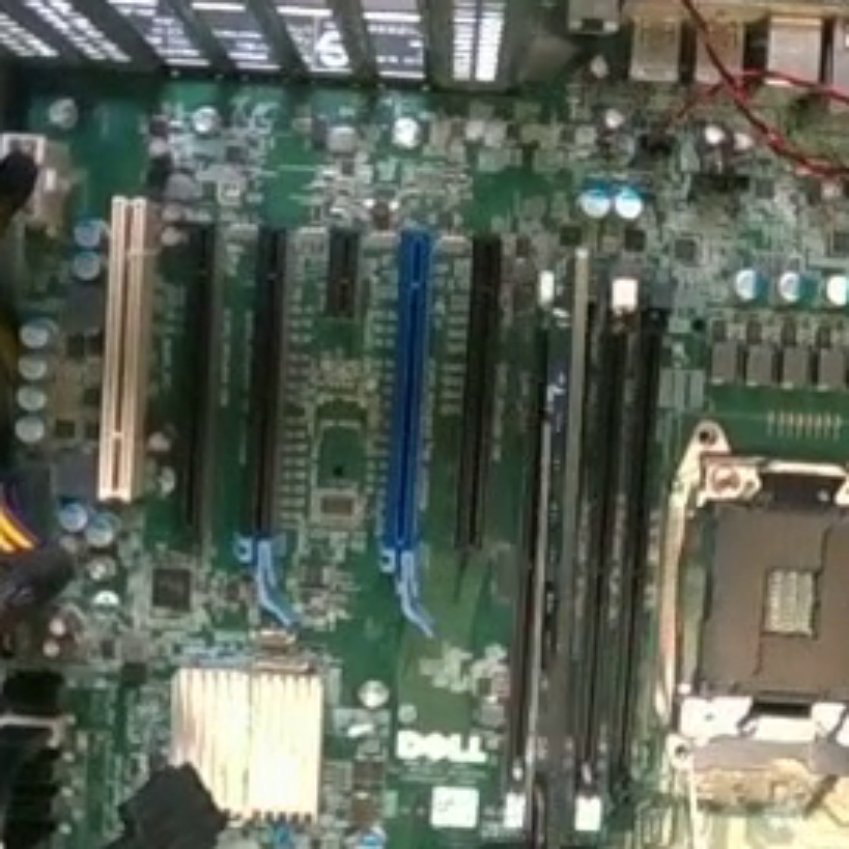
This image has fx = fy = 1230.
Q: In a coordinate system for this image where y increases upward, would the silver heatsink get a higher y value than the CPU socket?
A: No
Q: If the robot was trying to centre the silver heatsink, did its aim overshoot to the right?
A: Yes
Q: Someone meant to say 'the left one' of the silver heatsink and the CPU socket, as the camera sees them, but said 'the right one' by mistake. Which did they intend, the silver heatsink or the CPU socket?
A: The silver heatsink
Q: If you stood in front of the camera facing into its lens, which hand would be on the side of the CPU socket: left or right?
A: Left
